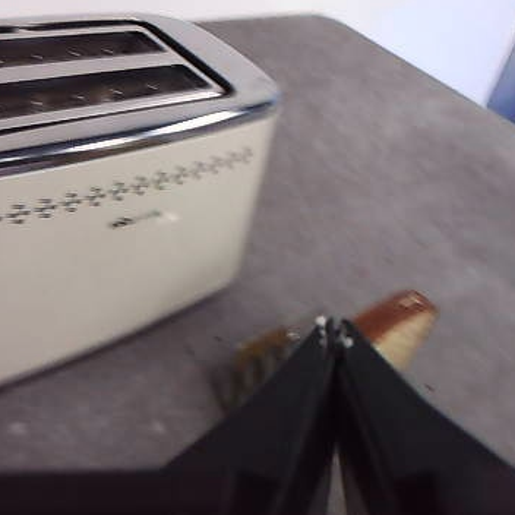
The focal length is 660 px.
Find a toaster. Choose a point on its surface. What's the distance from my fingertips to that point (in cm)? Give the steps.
Where the fingertips would meet: at (333, 342), depth ~ 13.3 cm
Toaster: at (60, 209), depth ~ 34.3 cm
Ahead = object depth - fingertip depth = 34.3 - 13.3 = 21.0 cm
Right of the fingertips ~ -14.0 cm
Down from the fingertips ~ -2.6 cm
Straight-line distance = sqrt(ahead**2 + right**2 + down**2) = sqrt(21.0**2 + (-14.0)**2 + (-2.6)**2) = 25.4 cm
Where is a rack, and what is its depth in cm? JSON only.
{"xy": [262, 362], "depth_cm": 45.0}
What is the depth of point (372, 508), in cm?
8.7
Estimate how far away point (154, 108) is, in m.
0.375
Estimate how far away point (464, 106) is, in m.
0.965
